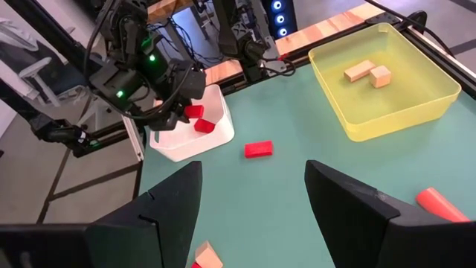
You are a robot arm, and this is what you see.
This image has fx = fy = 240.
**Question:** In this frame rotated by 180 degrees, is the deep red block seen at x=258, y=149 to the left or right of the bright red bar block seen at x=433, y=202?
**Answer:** Right

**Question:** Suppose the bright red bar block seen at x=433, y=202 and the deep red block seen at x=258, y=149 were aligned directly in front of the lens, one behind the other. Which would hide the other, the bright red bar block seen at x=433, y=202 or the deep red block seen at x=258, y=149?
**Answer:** The bright red bar block

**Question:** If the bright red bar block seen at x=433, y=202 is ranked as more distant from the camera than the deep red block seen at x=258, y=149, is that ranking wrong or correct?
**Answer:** Wrong

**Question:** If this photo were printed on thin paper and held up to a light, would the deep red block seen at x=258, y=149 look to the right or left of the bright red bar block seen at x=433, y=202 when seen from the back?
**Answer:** Right

